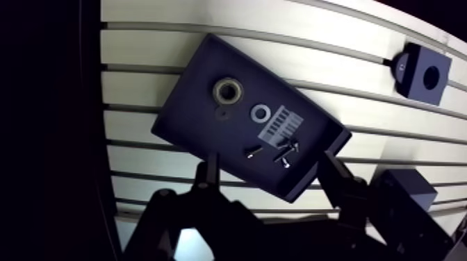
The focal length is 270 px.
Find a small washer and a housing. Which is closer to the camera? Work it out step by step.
Small washer: pixel (262, 112), depth: about 31.1 cm
Housing: pixel (422, 72), depth: about 27.4 cm
Compare the depths: 27.4 < 31.1
Answer: housing
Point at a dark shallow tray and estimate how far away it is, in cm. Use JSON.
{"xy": [208, 83], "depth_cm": 29.5}
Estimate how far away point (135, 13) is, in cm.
26.0
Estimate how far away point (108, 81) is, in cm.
29.2
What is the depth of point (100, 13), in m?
0.26
